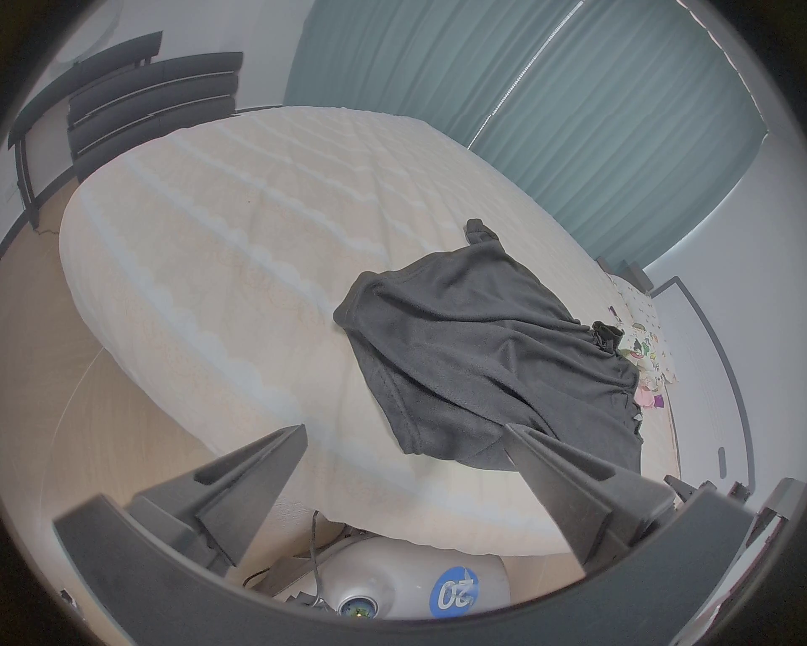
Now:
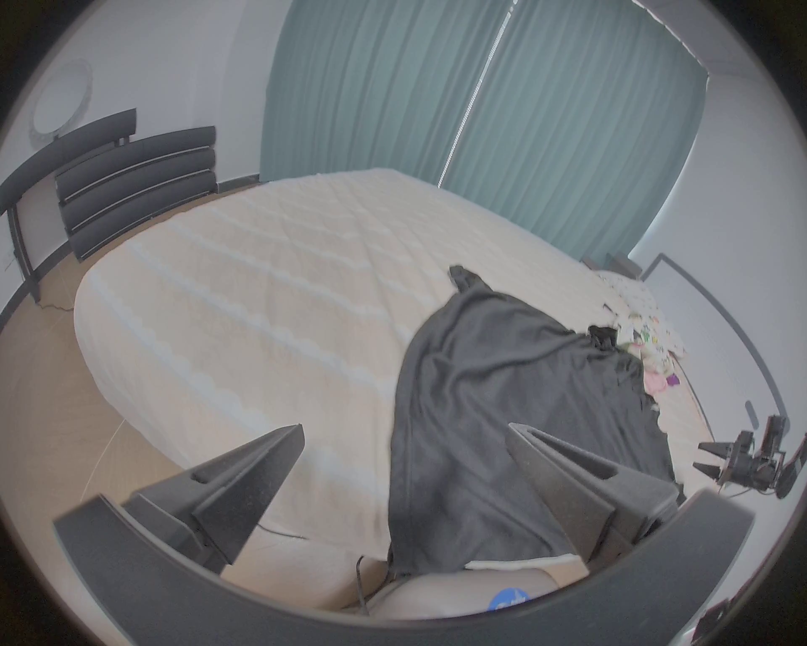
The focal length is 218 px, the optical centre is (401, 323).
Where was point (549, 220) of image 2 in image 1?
[574, 211]
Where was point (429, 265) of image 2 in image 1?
[443, 216]
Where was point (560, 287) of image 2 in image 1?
[572, 277]
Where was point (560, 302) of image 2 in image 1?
[570, 291]
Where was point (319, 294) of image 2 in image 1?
[312, 218]
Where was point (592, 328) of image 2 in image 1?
[597, 324]
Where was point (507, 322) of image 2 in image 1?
[514, 291]
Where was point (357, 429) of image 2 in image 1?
[323, 373]
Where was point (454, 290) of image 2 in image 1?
[466, 244]
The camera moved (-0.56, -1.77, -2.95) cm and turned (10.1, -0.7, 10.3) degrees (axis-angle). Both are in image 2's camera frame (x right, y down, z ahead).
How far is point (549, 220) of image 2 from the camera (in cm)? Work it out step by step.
Same point in image 1: (574, 211)
Lens distortion: too large to triangulate
Depth by eye ≈ 136.4 cm
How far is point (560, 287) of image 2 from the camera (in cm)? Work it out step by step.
Same point in image 1: (572, 277)
Lens distortion: too large to triangulate
Depth by eye ≈ 57.7 cm
